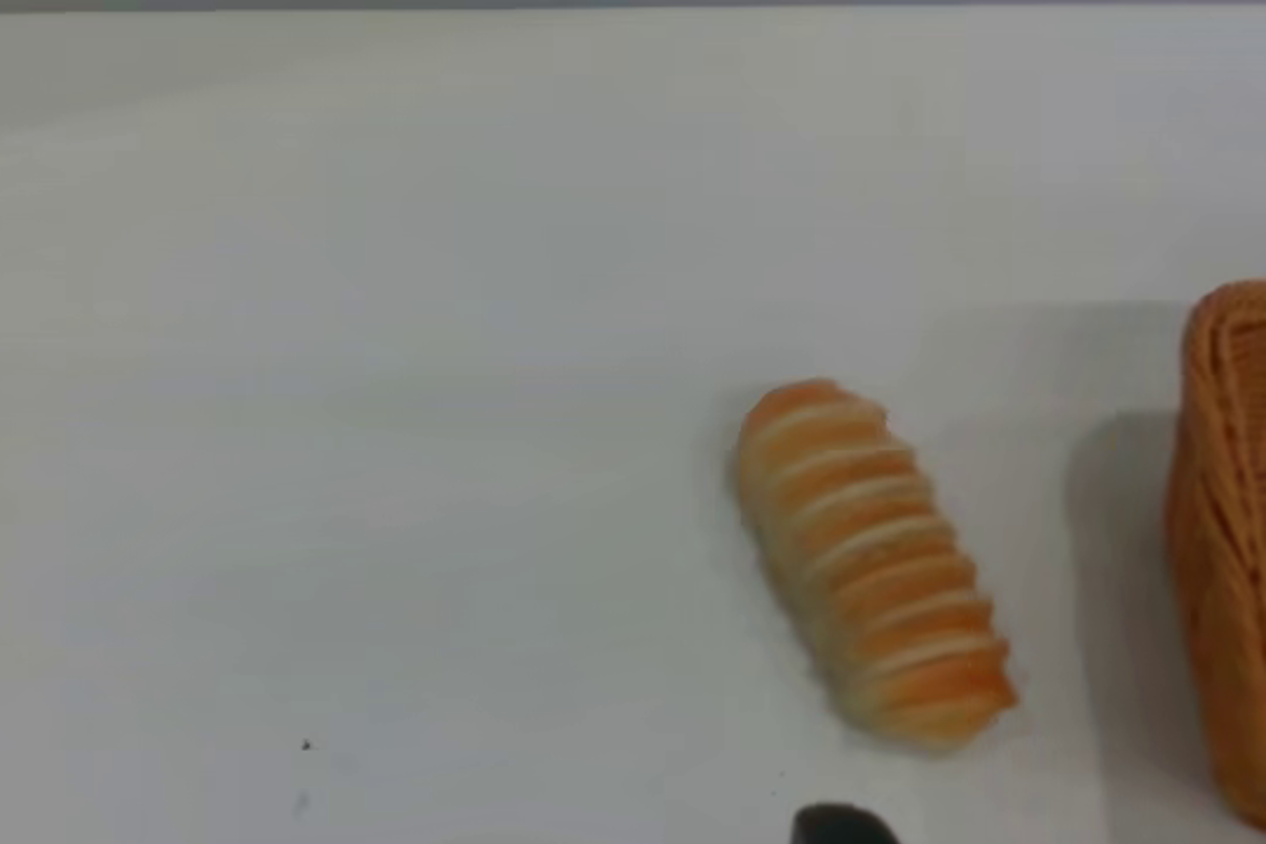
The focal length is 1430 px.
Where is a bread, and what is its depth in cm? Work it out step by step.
Pixel: (873, 575)
Edge pixels: (775, 389), (961, 742)
Span in pixels = √((961 − 775)² + (742 − 389)²) = 399 px
Real span ≈ 14.6 cm
Depth = focal length × real span / span in pixels = 1430 × 14.6 / 399 = 52.3 cm
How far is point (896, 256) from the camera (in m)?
0.608
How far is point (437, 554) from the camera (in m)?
0.540
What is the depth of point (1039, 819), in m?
0.496
